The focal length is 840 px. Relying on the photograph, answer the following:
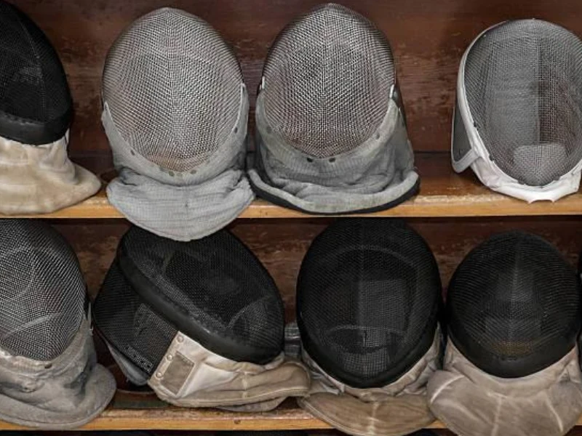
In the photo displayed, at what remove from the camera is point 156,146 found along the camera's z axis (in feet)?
4.74

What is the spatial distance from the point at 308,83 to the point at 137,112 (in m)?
0.30

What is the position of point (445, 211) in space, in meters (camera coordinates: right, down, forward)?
(0.28, -0.01, 1.54)

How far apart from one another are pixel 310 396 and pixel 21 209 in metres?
0.68

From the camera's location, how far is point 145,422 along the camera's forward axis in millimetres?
1713

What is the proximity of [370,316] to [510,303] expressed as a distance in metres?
0.27

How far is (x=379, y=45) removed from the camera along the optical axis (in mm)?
1490

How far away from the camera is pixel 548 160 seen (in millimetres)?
1495

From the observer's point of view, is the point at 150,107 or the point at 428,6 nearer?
the point at 150,107

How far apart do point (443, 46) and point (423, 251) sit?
1.49 feet

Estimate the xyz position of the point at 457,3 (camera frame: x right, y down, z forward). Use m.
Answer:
(0.35, -0.45, 1.77)

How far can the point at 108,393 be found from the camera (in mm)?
1709

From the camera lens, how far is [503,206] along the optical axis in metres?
1.53

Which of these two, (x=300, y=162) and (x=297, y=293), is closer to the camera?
(x=300, y=162)

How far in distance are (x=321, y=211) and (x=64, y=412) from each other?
2.13 ft

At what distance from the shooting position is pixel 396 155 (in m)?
1.56

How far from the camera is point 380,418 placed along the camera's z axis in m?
1.67

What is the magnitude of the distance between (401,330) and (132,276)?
0.54 m

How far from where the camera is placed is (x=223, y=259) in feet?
5.50

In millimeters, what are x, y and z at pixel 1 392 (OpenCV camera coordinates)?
(-561, 337, 1622)

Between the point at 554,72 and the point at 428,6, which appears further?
the point at 428,6
